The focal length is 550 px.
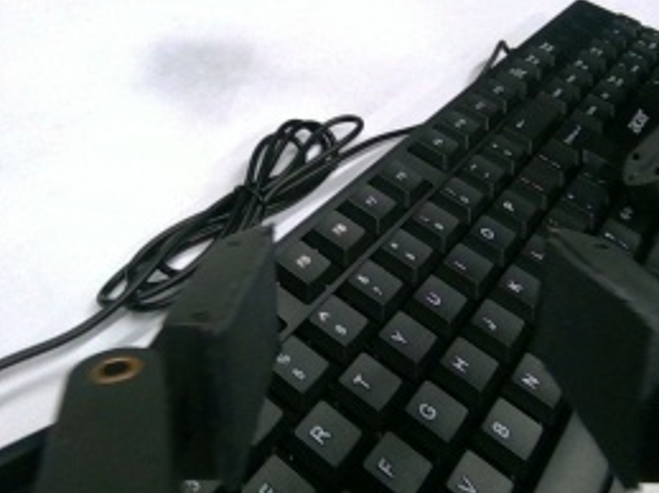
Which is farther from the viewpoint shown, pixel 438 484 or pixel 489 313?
pixel 489 313

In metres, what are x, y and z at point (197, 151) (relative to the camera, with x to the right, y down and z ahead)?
(-0.058, -0.042, 0.245)

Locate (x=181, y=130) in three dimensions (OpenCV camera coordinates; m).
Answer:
(-0.067, -0.053, 0.254)

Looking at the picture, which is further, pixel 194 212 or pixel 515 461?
pixel 194 212

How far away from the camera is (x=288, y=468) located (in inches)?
5.44

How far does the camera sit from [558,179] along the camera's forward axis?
0.220 meters

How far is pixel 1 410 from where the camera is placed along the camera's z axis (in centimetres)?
16.4

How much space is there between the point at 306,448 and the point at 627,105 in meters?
0.237

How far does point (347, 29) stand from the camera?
328 mm

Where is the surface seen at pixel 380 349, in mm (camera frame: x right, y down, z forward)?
(15, 31, 164)

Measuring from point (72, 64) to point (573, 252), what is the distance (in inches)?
10.72

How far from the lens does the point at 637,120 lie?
26.3cm

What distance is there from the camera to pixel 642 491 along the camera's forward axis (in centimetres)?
16.0

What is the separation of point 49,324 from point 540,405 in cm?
15.5

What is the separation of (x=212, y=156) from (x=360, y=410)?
0.454 ft

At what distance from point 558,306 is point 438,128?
15.7 centimetres

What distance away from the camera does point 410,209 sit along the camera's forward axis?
0.205 metres

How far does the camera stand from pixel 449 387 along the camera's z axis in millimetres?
160

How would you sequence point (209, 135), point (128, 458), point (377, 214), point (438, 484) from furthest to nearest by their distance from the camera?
point (209, 135)
point (377, 214)
point (438, 484)
point (128, 458)

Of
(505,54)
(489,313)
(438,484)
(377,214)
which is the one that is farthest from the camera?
(505,54)

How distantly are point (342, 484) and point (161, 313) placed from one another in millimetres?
84

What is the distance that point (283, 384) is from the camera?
15.3cm
